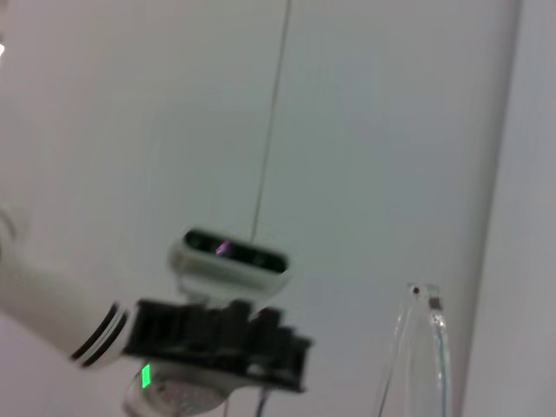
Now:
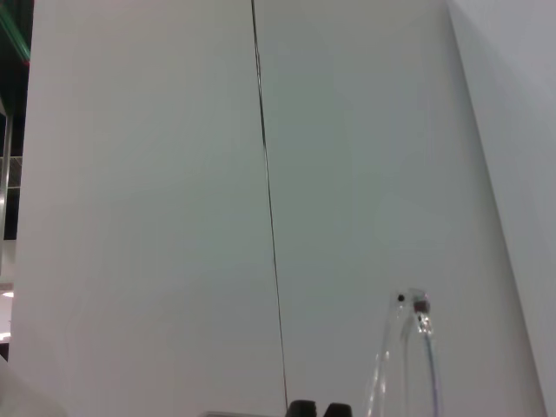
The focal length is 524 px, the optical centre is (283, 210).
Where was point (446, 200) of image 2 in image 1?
[450, 78]
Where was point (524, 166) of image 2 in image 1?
[538, 65]
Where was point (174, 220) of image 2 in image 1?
[171, 27]
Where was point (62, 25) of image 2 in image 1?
out of view
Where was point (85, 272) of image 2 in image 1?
[71, 60]
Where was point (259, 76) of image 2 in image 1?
out of view
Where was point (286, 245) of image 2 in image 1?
[281, 85]
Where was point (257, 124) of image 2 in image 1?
out of view
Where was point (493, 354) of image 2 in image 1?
[441, 232]
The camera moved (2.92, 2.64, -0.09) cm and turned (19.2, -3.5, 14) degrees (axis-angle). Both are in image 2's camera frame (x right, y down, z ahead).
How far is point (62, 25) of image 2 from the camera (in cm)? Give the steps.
Same point in image 1: out of view, so can't triangulate
Depth by eye ~ 91.1 cm
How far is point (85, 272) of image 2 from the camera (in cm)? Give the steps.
Same point in image 1: (71, 60)
Lens distortion: small
Corrected for the turn = (71, 60) rotated by (-19.2, 3.5, -14) degrees = (104, 288)
Disparity in x = 104 - 85 = 19 px
Pixels from centre = 104 - 283 = -179 px
Depth = (focal length * move right - pixels from centre * move ahead) / disparity = (524 * 2.92 - (-179) * (-0.09)) / 19 = (1530.08 - 16.11) / 19 = 1513.97 / 19 = 79.7 cm
